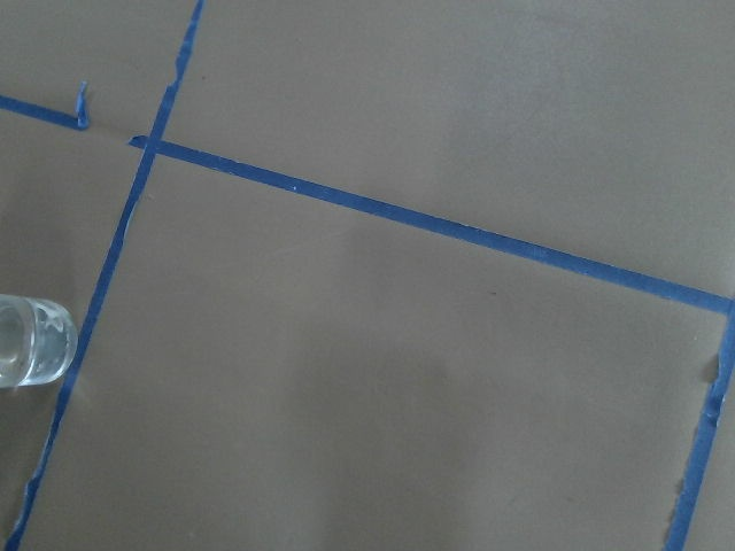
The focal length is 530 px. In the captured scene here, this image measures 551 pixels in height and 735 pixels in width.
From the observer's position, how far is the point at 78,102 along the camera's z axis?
1.312 feet

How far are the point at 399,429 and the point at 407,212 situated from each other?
0.142 m

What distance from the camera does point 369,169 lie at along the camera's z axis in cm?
36.1

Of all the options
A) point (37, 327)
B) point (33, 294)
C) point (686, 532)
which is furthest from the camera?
point (33, 294)

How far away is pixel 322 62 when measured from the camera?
1.228 feet

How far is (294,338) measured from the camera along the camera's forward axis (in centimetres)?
35.7

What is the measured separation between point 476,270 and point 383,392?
9.9 cm

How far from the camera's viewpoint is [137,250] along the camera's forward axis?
1.249 feet

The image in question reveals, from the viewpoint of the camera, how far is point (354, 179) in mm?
362

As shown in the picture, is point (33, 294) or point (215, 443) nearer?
point (215, 443)

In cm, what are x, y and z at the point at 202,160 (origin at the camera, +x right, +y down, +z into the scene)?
(-11.9, -8.1, 38.0)

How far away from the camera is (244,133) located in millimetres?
378

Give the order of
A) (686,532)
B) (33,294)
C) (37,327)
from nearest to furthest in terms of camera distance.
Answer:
1. (686,532)
2. (37,327)
3. (33,294)

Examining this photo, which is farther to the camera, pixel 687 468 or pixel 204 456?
pixel 204 456

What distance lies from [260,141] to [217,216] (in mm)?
61

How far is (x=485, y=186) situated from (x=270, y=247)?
5.92 inches

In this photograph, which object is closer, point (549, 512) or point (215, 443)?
point (549, 512)

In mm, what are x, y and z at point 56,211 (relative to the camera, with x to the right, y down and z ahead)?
(-232, -46, 394)

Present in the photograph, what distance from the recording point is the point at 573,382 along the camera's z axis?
0.328 metres

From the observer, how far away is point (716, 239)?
32.4cm

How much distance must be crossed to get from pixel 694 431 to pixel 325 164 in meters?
0.285

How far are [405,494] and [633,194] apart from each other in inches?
9.34

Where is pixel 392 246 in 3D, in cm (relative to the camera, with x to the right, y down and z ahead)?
(1.5, -1.8, 35.3)
